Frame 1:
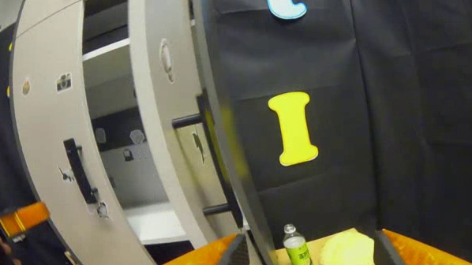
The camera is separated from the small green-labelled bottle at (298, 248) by 23.6 inches.
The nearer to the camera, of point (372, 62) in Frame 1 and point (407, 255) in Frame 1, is point (407, 255) in Frame 1.
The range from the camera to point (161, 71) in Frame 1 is 8.1 inches.
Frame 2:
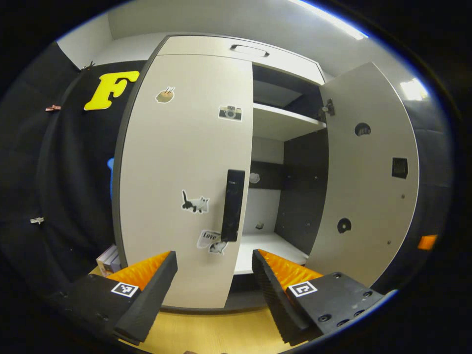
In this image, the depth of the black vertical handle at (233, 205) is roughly 10.3 inches.
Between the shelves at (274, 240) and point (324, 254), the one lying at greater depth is the shelves at (274, 240).
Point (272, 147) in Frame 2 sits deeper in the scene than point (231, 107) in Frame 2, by 12.5 inches.
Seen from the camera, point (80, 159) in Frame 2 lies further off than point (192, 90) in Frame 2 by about 8.3 inches.
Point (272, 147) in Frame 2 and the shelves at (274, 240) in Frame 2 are 16.2 inches apart.
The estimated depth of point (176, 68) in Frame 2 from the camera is 10.4 inches.
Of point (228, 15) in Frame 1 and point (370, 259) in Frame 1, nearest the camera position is point (370, 259) in Frame 1.
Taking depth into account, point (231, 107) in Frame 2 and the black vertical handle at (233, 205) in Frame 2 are 8.6 inches apart.
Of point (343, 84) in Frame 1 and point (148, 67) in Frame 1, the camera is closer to point (148, 67) in Frame 1.
